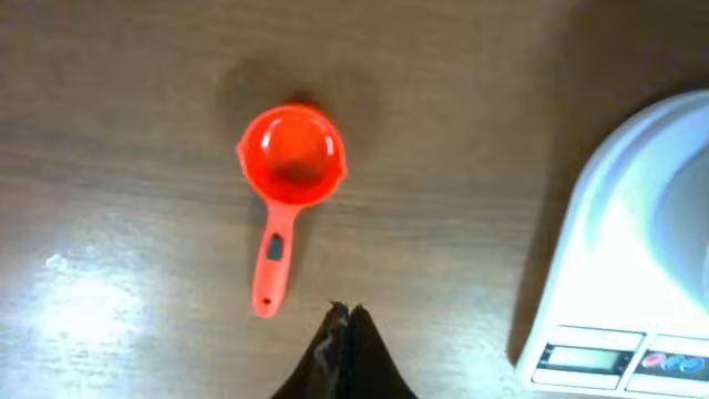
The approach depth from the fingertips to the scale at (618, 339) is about 112 millimeters.
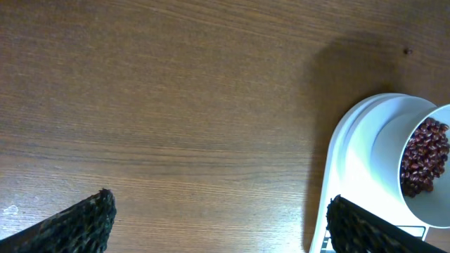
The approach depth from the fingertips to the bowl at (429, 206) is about 111 millimeters.
